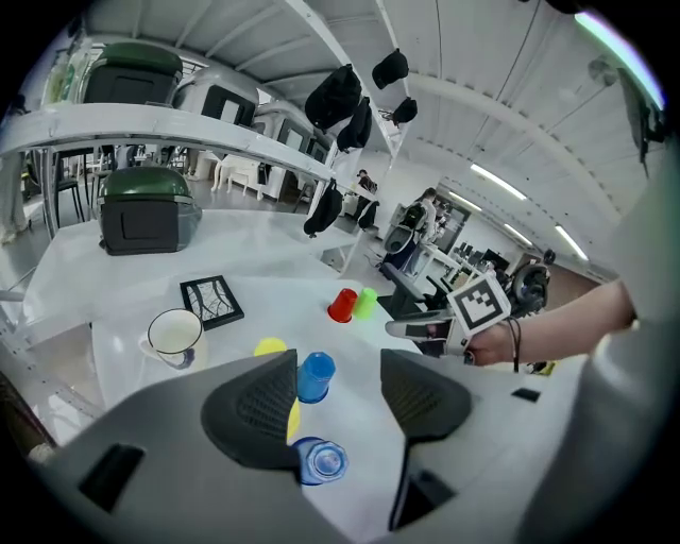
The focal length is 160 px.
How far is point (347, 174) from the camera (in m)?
1.586
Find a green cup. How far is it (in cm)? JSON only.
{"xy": [367, 301], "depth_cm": 44.9}
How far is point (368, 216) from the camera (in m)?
1.410
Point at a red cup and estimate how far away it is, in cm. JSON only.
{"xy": [341, 308], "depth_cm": 41.2}
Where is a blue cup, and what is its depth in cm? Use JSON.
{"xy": [315, 374], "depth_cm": 20.9}
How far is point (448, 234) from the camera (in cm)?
482.8
